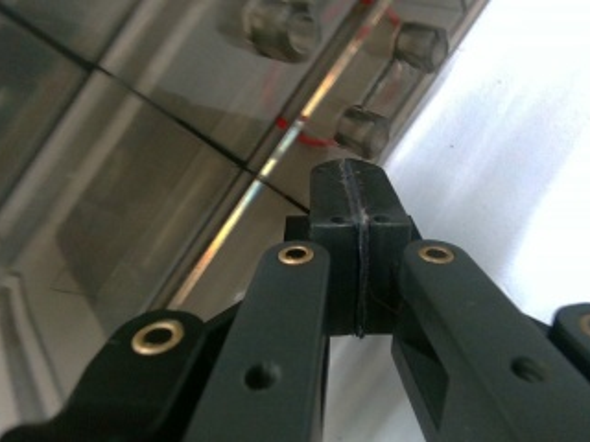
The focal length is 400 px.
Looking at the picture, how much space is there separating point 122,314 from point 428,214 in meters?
0.07

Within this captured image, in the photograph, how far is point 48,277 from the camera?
71 mm

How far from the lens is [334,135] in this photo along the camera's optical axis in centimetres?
9.8

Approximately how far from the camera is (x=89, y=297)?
0.08 metres

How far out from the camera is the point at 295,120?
0.290ft

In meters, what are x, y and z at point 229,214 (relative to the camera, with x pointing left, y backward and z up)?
(0.014, -0.090, 0.001)

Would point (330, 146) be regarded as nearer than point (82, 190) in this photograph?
No

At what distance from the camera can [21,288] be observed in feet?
0.23

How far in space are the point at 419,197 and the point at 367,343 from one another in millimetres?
39

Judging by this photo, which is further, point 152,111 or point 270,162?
point 270,162

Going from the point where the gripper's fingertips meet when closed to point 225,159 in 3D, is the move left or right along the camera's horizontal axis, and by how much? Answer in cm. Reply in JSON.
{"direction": "left", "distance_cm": 2.6}

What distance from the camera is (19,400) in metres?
0.08

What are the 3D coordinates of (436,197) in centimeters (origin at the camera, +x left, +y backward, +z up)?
(-3.6, -10.0, 0.6)

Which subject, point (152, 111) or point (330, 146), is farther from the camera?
point (330, 146)

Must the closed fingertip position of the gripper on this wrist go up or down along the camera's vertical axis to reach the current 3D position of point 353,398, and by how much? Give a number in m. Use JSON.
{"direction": "down", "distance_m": 0.047}

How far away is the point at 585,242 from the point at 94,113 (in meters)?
0.10

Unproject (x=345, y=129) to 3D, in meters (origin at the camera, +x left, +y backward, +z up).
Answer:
(-0.012, -0.097, 0.022)

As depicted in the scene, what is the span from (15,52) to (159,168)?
1.04 inches

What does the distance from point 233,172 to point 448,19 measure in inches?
2.83

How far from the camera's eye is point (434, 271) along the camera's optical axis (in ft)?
0.21

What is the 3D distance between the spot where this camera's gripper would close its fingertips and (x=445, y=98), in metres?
0.04

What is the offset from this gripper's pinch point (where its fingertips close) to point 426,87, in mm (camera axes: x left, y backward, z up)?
(-25, -3, 33)

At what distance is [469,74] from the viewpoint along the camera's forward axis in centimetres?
10.6

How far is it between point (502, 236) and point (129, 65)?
0.08 m

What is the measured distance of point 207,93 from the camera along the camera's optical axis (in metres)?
0.07
